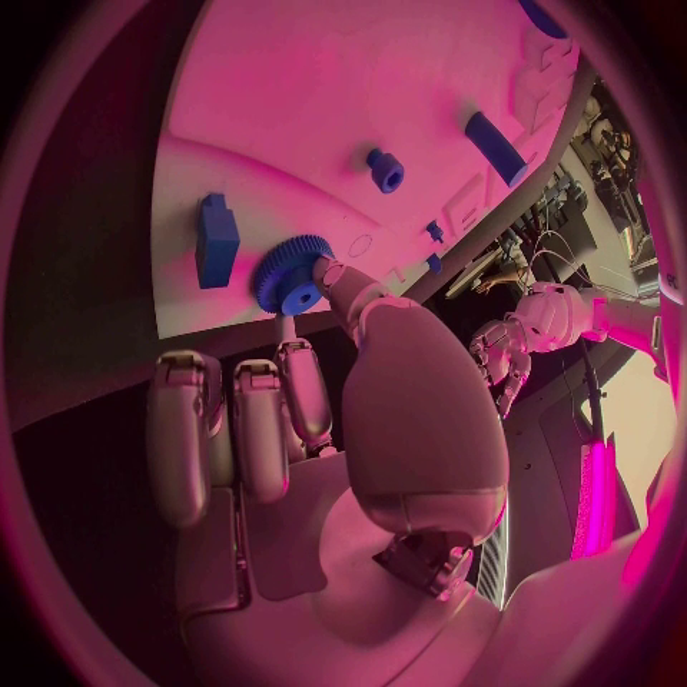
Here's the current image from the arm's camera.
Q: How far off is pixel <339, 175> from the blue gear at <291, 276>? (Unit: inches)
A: Best guess: 2.3 in.
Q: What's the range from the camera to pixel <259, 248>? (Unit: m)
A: Depth: 0.101 m.
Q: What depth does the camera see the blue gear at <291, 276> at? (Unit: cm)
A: Maybe 11.6 cm.
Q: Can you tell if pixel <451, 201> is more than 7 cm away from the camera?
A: Yes.
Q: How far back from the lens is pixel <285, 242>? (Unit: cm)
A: Its depth is about 10.8 cm.
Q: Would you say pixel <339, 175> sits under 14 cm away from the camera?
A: Yes.
